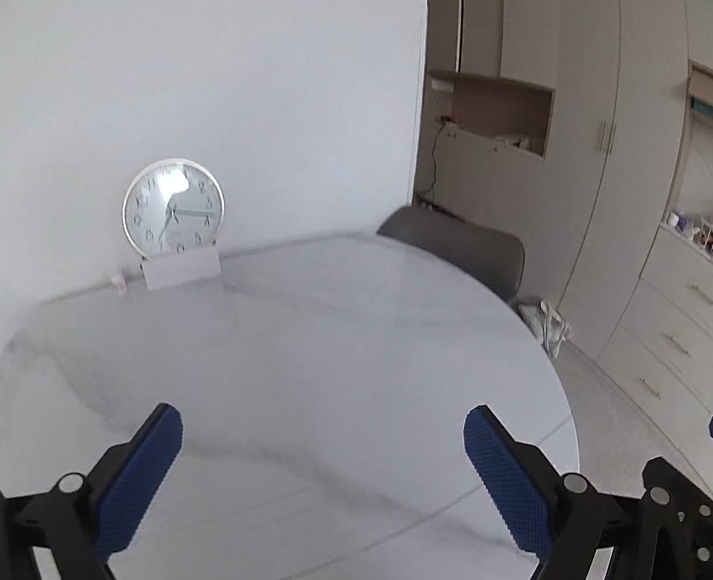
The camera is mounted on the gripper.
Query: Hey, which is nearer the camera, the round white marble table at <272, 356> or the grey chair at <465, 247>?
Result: round white marble table
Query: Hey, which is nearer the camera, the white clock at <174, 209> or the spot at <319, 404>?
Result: spot at <319, 404>
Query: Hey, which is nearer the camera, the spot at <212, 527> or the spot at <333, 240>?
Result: spot at <212, 527>
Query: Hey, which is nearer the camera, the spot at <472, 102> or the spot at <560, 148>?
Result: spot at <560, 148>
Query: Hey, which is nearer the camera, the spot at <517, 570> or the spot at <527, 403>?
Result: spot at <517, 570>
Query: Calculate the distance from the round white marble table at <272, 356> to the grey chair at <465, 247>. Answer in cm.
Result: 65.8
